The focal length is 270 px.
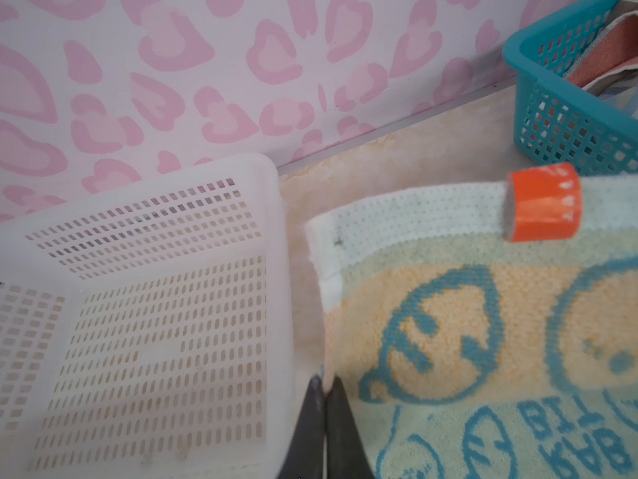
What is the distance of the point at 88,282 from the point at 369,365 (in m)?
0.406

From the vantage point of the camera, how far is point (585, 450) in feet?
0.606

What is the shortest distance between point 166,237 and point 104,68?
170mm

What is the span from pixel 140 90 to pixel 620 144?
1.458 feet

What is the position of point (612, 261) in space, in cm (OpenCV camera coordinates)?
(8.2, 0.6, 7.3)

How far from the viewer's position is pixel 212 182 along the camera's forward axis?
0.268 m

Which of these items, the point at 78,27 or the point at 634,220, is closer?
the point at 634,220

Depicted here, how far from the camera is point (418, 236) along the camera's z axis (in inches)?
2.98

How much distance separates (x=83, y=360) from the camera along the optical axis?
306 mm

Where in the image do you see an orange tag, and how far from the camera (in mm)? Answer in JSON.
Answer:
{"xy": [545, 202], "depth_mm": 69}

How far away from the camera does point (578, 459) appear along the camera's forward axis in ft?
0.601

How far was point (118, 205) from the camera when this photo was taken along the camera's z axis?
28.1 cm

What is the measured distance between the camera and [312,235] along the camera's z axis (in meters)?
0.070

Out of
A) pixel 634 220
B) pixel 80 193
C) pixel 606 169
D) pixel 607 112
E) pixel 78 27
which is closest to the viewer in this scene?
pixel 634 220

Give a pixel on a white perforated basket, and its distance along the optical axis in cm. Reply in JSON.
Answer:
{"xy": [158, 310], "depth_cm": 31.5}

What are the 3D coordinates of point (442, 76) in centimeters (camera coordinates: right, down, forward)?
(17.2, -21.4, 37.0)

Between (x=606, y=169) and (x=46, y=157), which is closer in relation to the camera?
(x=606, y=169)

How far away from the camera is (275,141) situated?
387mm

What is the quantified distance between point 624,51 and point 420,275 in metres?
0.376
